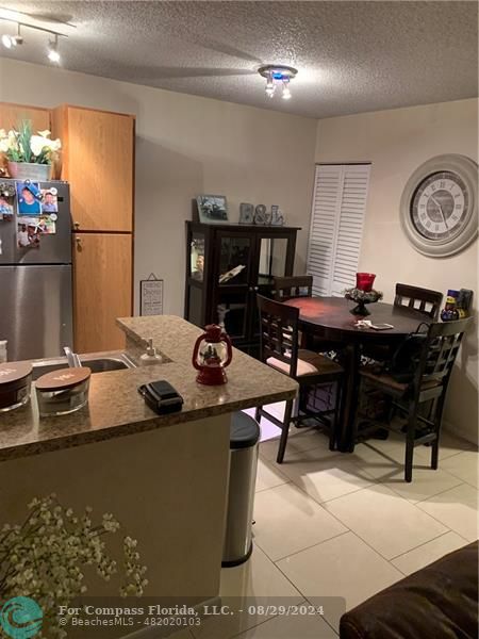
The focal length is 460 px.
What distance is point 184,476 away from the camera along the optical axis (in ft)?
5.14

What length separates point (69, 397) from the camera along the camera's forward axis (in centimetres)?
126

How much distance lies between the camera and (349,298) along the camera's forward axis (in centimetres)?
334

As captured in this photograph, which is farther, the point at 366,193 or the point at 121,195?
the point at 366,193

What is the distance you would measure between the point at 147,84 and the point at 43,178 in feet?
4.19

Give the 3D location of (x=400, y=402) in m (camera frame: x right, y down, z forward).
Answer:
(1.04, 0.53, 2.94)

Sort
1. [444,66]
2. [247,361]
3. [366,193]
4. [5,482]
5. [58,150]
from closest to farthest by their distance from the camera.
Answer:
[5,482] → [247,361] → [444,66] → [58,150] → [366,193]

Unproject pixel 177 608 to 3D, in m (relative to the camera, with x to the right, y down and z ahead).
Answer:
(-0.23, 1.07, 1.69)

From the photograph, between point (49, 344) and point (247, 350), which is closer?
point (49, 344)

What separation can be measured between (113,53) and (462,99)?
2.44 meters

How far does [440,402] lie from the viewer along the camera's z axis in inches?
116

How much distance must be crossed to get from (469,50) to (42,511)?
9.04 feet

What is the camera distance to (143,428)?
50.1 inches

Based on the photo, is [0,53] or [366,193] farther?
[366,193]

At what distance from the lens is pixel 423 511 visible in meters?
2.54

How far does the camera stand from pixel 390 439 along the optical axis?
335 centimetres

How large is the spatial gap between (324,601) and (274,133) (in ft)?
12.7

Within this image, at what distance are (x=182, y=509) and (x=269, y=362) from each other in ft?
5.59

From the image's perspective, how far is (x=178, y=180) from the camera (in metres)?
4.01

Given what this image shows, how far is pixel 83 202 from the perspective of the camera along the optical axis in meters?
3.20

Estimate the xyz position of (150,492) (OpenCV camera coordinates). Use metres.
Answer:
(-0.29, 0.57, 1.51)

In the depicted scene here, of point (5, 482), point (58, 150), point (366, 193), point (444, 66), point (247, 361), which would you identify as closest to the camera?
point (5, 482)

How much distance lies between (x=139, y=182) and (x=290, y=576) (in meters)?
3.11
